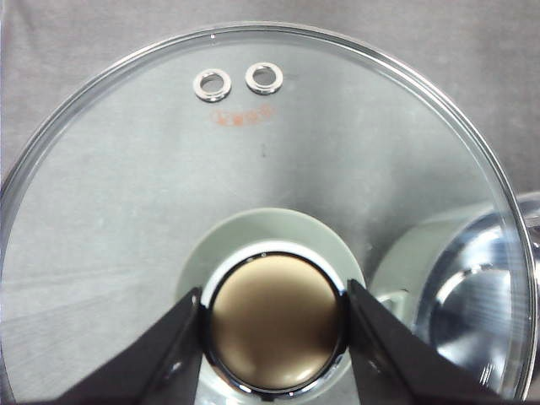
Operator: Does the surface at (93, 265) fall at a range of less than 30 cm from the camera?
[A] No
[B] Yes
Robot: [A] No
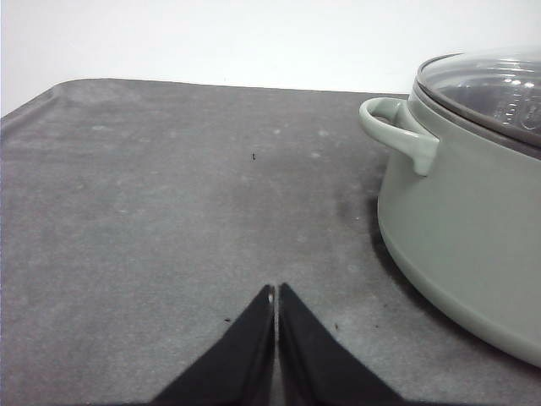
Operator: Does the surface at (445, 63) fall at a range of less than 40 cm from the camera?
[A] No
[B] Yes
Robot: [B] Yes
